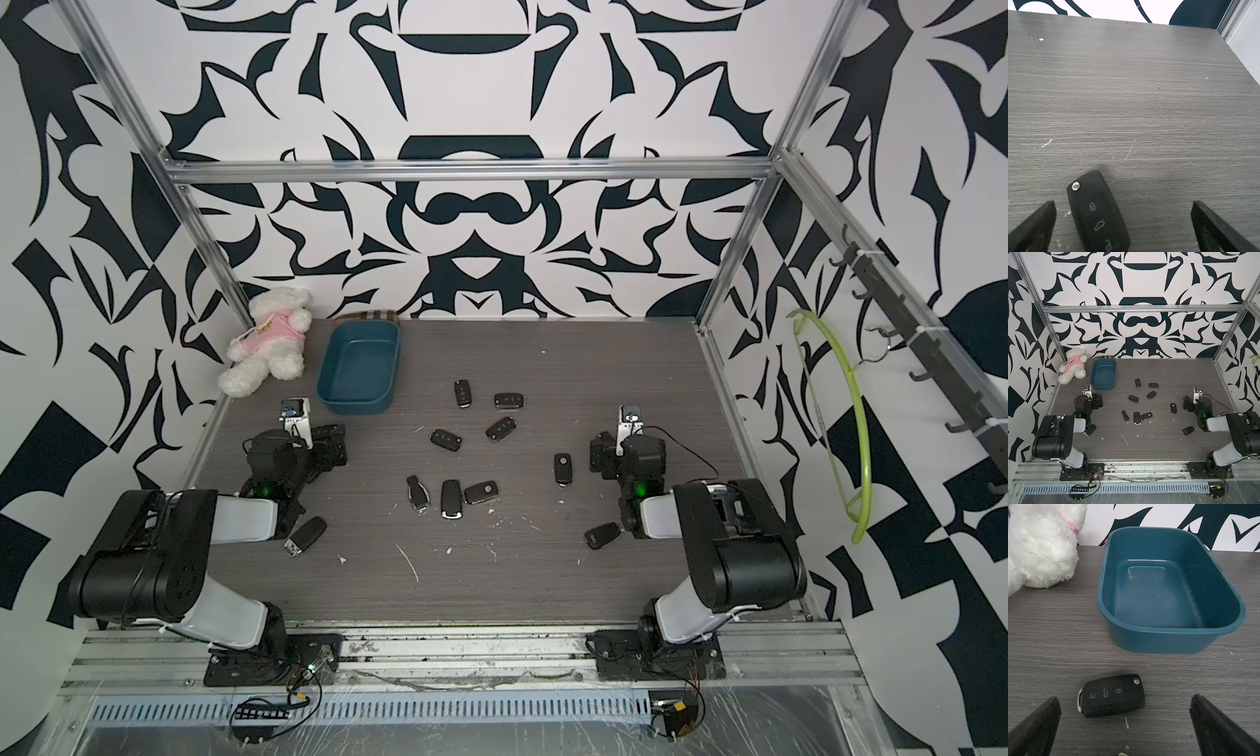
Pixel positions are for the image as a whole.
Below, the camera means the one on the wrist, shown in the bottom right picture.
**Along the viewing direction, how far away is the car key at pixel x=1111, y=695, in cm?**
about 14 cm

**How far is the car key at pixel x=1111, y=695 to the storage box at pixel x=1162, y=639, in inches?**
about 3 in

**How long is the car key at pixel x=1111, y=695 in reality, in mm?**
about 72 mm

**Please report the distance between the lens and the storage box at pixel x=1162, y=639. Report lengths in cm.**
about 15 cm

